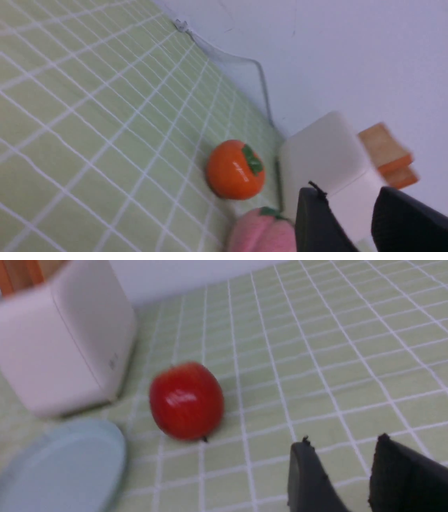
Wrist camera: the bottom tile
Ignore everything else; how wide is the bread machine @ (59, 347) (m)? Return JSON. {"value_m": 0.170}
Range to the bread machine @ (59, 347) (m)? Return JSON. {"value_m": 0.436}
